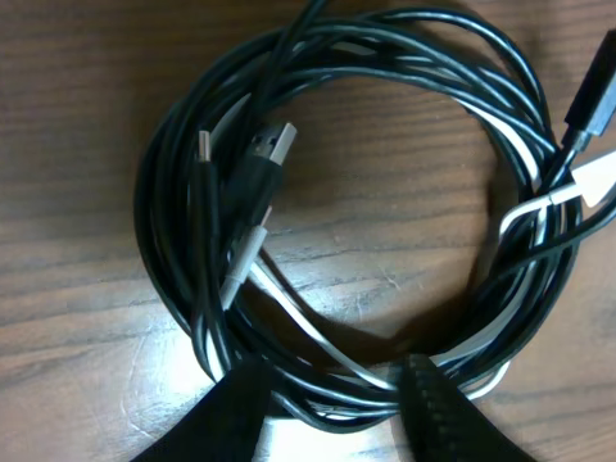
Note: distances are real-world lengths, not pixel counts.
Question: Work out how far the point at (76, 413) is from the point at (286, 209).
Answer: Around 9.8 centimetres.

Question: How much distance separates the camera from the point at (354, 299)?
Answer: The point at (354, 299) sits about 15.3 centimetres away.

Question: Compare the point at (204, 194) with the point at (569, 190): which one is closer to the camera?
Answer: The point at (204, 194) sits closer.

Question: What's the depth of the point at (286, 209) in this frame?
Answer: Approximately 14.3 centimetres.

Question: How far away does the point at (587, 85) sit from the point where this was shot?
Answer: About 11.4 centimetres from the camera.

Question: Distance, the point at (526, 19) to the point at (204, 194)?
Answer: Looks like 13.1 centimetres.

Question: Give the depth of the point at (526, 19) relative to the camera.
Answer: I'd estimate 14.4 centimetres.

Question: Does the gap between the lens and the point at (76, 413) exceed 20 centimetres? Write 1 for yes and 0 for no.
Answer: 0

